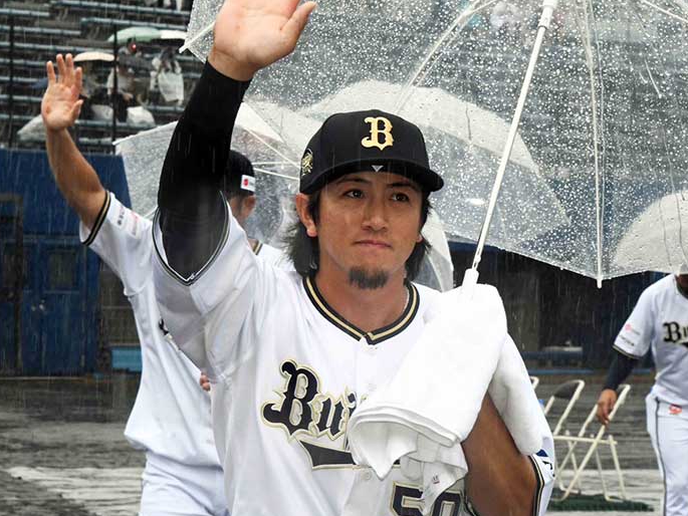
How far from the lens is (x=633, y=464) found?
1433cm

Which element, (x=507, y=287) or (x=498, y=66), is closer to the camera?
(x=498, y=66)

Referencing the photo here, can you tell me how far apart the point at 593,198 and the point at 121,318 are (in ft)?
71.9

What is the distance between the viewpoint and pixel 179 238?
2.98 metres

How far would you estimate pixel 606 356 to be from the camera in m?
30.0

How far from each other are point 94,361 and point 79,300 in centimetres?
110

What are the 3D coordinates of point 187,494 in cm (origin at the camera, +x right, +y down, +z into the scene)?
(-56, 85, 521)

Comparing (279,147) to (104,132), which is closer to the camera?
(279,147)

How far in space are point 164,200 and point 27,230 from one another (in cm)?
2158

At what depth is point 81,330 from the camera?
2450 centimetres

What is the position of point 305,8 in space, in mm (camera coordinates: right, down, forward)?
(-76, -497, 2897)

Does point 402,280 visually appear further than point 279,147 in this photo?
No

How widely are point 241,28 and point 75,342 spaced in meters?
22.1

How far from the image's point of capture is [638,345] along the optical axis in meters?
9.56

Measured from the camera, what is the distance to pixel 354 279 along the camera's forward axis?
3.32m

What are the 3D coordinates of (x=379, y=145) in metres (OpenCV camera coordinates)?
(0.08, -0.25, 3.27)

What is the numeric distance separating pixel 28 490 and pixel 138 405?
660 cm

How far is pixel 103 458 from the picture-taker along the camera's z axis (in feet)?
45.8

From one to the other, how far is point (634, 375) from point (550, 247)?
82.1 ft

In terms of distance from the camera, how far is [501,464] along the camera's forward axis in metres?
3.00

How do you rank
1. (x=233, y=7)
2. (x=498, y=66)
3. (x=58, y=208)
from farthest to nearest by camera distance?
(x=58, y=208)
(x=498, y=66)
(x=233, y=7)

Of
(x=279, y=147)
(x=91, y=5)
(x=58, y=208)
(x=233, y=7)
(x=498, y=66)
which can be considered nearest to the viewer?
(x=233, y=7)

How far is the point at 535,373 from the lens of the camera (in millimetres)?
27358
